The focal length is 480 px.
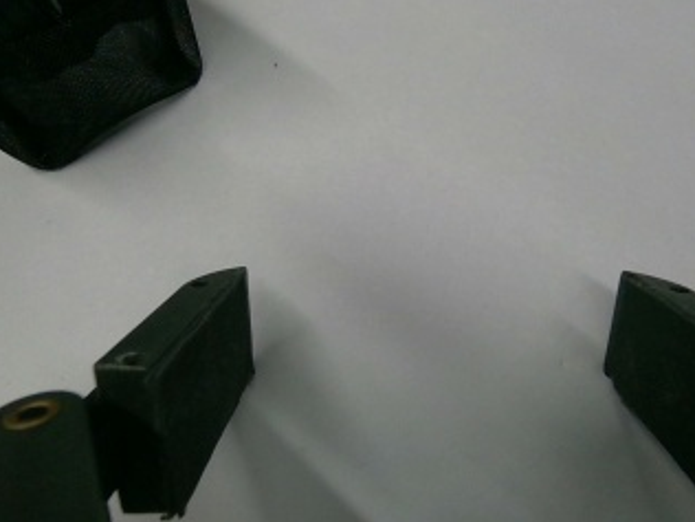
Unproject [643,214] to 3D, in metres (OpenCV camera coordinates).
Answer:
(0.075, -0.012, 0.116)

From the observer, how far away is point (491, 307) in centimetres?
10.7

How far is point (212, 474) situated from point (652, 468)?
8.5cm

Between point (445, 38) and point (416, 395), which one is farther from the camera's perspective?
point (445, 38)

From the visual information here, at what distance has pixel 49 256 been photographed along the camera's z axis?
0.12 meters

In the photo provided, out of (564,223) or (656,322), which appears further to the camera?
(564,223)

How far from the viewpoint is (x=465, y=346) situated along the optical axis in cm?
10.3

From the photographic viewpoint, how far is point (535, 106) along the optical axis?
0.448ft

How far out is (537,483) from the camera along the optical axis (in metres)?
0.09

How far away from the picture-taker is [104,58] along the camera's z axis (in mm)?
123

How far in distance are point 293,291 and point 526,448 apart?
60 millimetres

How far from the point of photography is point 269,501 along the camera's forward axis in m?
0.09

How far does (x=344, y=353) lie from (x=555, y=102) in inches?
3.82

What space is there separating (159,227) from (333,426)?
0.07 meters

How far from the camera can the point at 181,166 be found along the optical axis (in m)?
0.13

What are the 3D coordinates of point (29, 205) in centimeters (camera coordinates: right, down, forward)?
(-8.2, -1.4, 12.9)

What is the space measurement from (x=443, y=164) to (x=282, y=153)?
0.144 feet

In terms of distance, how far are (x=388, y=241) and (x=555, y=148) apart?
5.5 centimetres

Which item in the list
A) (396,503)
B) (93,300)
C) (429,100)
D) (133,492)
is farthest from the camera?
(429,100)

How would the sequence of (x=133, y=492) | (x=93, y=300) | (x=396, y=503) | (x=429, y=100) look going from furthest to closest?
(x=429, y=100) → (x=93, y=300) → (x=396, y=503) → (x=133, y=492)

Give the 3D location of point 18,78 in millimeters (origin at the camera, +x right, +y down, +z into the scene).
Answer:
(-75, -42, 114)

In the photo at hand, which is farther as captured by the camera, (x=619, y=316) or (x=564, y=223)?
(x=564, y=223)

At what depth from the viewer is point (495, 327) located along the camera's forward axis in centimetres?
10.4
